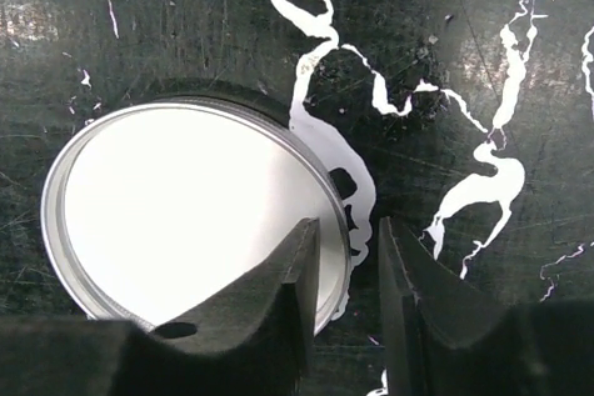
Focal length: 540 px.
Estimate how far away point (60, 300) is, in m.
0.175
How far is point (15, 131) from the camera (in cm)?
14.9
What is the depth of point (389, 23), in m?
0.131
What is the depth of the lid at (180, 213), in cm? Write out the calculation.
Real size: about 8.4 cm
Edge pixels: (43, 210), (344, 217)
Apparent size = sqrt((344 - 43)^2 + (217 - 210)^2) = 301 px
Distance = focal length * real size / apparent size = 540 * 8.4 / 301 = 15.1 cm
